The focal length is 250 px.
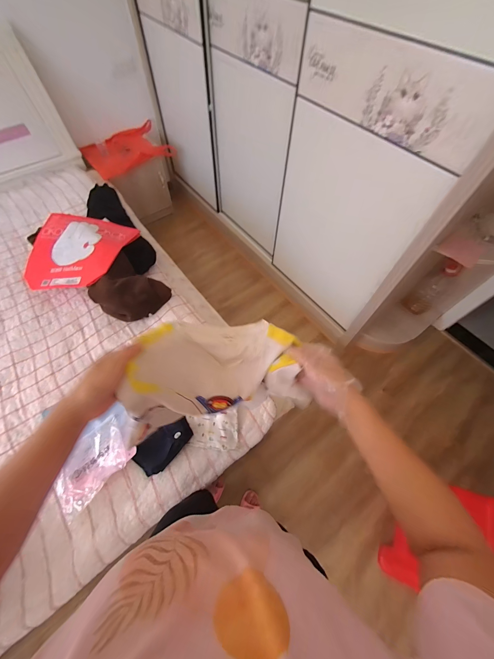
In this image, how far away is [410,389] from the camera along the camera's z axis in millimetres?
1391

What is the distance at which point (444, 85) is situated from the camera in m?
0.62

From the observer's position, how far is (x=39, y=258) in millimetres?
1180

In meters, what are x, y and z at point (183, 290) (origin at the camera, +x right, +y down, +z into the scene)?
(-0.299, -0.182, 1.196)

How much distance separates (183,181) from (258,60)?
1.34 m

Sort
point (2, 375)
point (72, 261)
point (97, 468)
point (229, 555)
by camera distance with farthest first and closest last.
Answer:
point (72, 261) > point (2, 375) > point (97, 468) > point (229, 555)

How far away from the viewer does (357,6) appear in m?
0.70

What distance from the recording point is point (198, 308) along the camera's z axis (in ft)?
3.82

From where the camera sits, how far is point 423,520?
28.5 centimetres

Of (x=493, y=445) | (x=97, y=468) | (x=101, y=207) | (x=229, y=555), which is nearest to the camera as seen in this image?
(x=229, y=555)

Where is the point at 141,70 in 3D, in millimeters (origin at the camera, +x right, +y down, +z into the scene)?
(-723, -1770, 1739)

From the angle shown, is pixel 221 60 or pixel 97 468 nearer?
pixel 97 468

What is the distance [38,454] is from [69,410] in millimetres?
58

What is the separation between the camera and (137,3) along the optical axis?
145.1 centimetres

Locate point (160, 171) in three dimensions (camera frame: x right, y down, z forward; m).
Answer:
(-0.637, -1.157, 1.869)

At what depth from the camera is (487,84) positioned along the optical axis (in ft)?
1.83

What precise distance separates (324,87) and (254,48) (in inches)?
16.93

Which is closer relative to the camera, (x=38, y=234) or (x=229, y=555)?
(x=229, y=555)

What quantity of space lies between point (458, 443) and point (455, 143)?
1.33 meters

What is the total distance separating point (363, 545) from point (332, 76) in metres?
1.76

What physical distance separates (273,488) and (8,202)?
2175 millimetres

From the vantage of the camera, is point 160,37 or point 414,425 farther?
point 160,37

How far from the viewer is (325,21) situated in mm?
755
